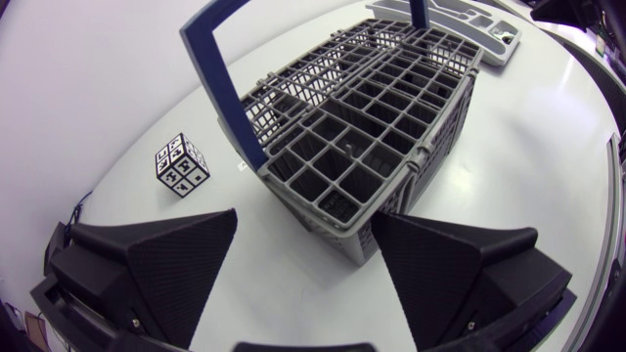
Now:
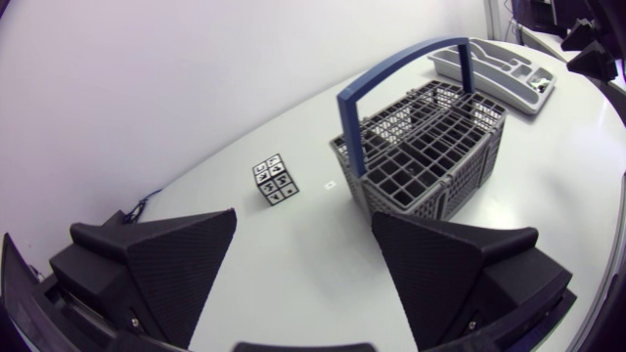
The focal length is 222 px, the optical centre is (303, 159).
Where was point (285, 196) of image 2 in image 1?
[193, 184]
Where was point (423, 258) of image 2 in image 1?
on the gripper
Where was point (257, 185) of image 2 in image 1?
[158, 176]
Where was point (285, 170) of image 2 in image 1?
[185, 153]
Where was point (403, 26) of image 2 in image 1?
out of view
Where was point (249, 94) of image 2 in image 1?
[163, 68]
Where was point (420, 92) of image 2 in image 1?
[350, 32]
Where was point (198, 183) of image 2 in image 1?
[119, 178]
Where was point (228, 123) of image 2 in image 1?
[144, 105]
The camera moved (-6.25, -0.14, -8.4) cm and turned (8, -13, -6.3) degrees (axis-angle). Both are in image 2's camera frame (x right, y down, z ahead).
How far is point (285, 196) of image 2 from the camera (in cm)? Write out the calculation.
Same point in image 1: (193, 184)
Lens distortion: too large to triangulate
Depth by eye ≈ 40.9 cm
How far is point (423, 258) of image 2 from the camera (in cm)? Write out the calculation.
Same point in image 1: it moves with the camera, so can't triangulate
Depth by eye ≈ 6.2 cm
